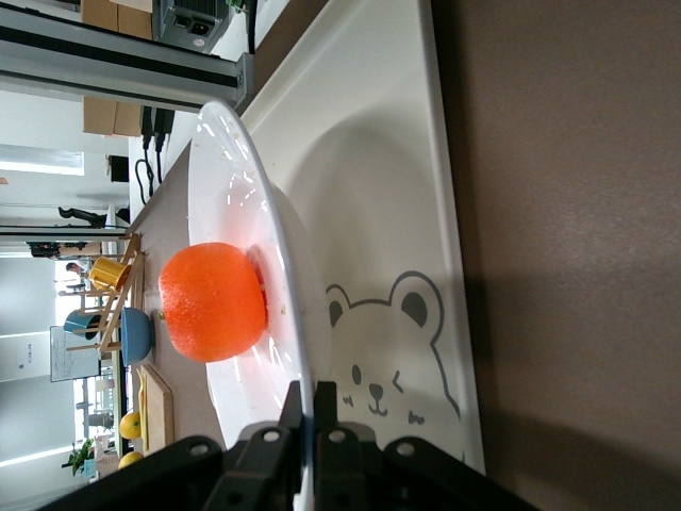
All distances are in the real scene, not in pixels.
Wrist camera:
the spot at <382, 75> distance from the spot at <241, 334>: 0.160 m.
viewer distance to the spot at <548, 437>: 0.136 m.
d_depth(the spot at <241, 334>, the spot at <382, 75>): 0.033 m.
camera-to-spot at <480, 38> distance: 0.156 m.
